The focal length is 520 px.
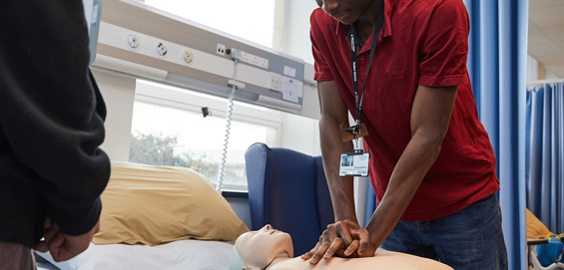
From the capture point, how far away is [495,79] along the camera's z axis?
2874mm

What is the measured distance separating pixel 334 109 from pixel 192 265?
0.68 meters

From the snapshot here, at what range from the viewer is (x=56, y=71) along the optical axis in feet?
1.80

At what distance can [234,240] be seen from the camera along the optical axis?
200 centimetres

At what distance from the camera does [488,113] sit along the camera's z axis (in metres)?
2.83

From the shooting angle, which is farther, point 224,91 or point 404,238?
point 224,91

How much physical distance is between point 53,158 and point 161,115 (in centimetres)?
226

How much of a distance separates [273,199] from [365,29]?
2.79ft

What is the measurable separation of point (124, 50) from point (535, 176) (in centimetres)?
531

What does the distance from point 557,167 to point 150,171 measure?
5.24m

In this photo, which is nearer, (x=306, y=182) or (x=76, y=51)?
(x=76, y=51)

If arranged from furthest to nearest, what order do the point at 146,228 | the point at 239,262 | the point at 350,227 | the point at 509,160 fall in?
the point at 509,160, the point at 146,228, the point at 239,262, the point at 350,227

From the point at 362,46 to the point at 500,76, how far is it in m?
1.56

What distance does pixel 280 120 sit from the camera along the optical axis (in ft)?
11.5

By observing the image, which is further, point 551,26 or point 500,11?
point 551,26

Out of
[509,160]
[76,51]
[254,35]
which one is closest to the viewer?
[76,51]

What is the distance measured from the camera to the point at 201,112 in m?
2.91

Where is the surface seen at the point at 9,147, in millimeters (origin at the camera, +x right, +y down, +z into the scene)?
(-294, 14, 546)

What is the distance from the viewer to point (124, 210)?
171 cm

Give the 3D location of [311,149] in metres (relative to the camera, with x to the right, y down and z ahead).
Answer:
(0.19, 0.09, 3.34)

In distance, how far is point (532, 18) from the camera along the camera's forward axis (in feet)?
19.9

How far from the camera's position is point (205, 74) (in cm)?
240

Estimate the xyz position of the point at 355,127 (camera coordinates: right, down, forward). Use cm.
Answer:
(21, -2, 150)
